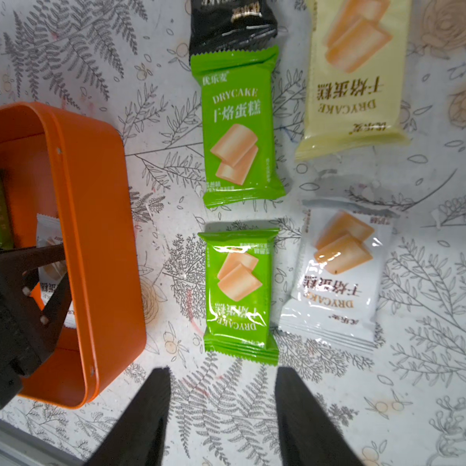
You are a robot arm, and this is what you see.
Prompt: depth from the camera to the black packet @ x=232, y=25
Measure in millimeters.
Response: roughly 145 millimetres

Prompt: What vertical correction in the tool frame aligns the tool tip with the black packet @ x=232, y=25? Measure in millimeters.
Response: up: 120 millimetres

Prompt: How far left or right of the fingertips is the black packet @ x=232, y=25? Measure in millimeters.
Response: right: 4 millimetres

